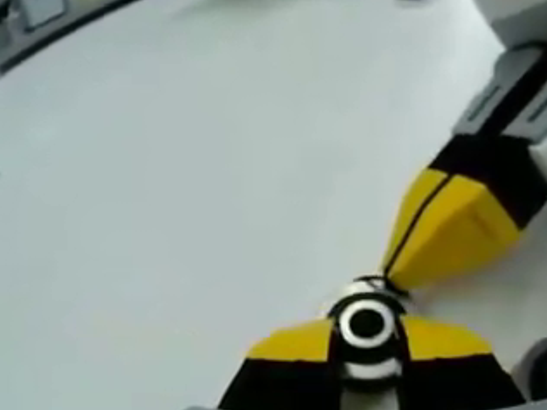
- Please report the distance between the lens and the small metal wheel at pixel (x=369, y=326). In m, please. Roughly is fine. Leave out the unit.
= 0.12
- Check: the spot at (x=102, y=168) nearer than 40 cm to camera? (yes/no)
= Yes
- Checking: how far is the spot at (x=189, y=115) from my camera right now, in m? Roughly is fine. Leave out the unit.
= 0.31
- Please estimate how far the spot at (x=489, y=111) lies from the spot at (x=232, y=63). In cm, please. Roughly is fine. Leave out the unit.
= 30
